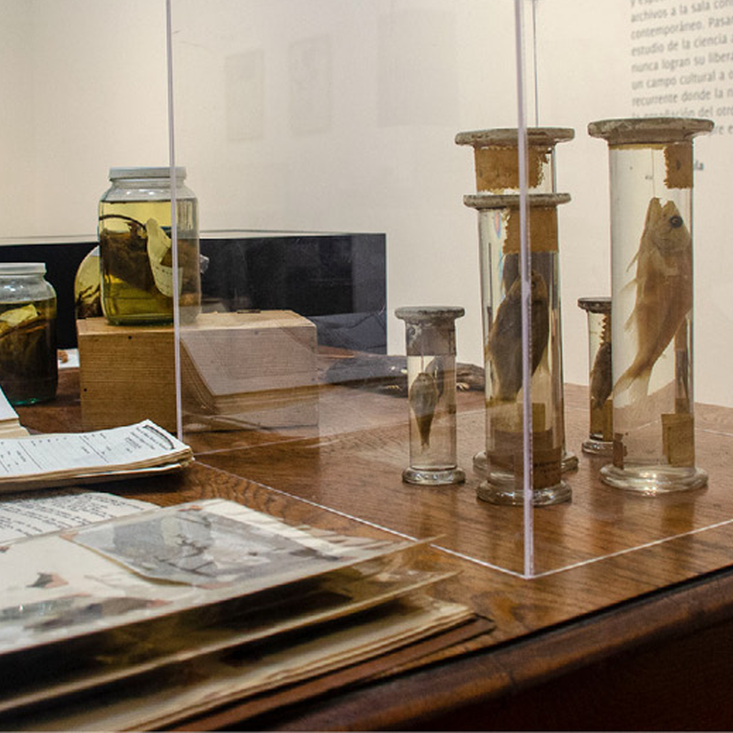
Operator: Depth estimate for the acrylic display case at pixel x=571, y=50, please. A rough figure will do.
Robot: Estimated at 127 cm.
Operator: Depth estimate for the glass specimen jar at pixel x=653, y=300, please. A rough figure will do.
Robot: Estimated at 127 cm.
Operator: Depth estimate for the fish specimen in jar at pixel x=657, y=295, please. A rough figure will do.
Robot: Estimated at 127 cm.
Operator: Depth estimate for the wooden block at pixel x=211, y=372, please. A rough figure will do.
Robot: Estimated at 157 cm.
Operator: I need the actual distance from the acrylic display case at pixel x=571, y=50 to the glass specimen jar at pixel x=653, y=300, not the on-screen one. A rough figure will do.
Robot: 21 cm or so.
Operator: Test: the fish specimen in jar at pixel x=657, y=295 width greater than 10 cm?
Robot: No
